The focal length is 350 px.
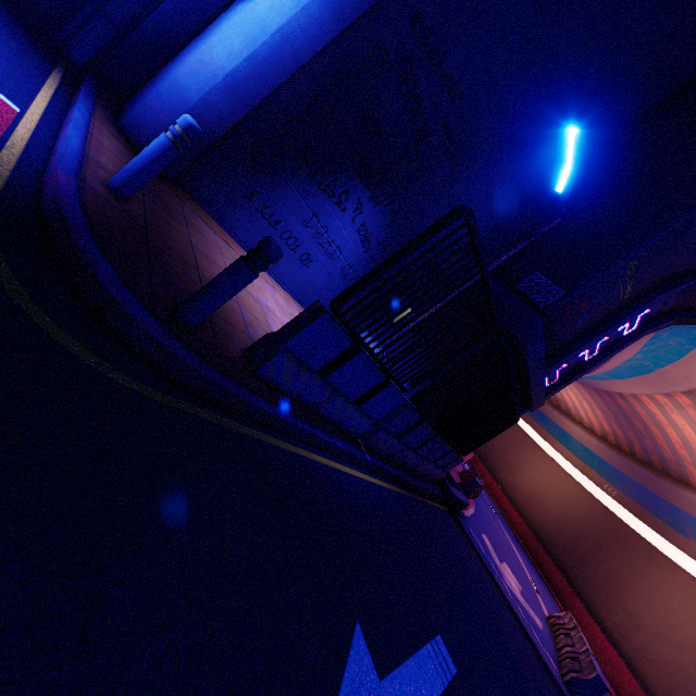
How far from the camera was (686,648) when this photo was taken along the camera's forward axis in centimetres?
1788

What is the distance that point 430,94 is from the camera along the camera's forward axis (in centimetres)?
654

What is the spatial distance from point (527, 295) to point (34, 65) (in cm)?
946

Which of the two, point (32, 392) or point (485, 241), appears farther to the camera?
point (485, 241)

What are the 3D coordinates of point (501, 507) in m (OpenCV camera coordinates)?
(15.71, 16.27, 35.53)

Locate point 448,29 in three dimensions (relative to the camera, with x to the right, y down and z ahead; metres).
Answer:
(1.72, -5.43, 5.94)

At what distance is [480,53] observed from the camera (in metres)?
6.41

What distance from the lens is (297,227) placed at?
7320mm

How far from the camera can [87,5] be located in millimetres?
5512

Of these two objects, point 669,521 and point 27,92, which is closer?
point 27,92

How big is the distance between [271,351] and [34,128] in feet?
10.2

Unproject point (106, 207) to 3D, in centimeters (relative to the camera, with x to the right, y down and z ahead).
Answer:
(-221, -129, 318)

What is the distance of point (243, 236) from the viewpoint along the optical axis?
6.97 m

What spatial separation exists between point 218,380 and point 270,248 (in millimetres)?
1195

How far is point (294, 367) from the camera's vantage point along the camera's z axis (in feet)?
12.8

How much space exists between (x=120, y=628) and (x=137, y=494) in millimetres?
609

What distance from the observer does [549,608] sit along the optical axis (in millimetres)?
17078

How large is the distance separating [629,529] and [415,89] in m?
34.0

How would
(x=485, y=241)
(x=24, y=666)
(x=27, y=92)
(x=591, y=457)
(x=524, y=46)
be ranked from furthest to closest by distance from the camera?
(x=591, y=457)
(x=485, y=241)
(x=524, y=46)
(x=27, y=92)
(x=24, y=666)

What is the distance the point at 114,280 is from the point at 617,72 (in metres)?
11.1

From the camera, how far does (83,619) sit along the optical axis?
53.2 inches

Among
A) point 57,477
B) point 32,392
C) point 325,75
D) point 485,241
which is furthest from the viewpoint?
point 485,241

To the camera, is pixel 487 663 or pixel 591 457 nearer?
pixel 487 663
